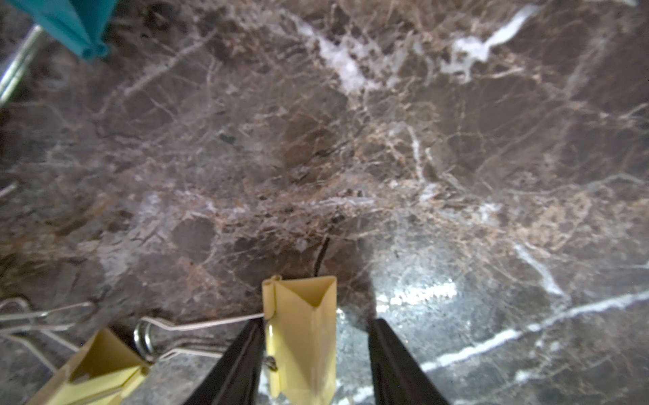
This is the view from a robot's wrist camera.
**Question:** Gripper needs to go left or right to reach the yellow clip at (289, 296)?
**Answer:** Left, as far as I can tell.

